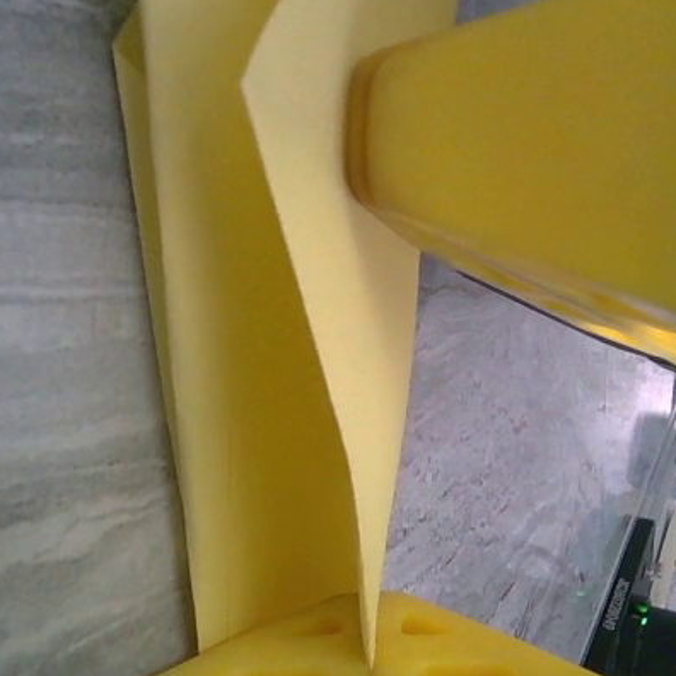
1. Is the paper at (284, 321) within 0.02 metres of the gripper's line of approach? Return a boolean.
false
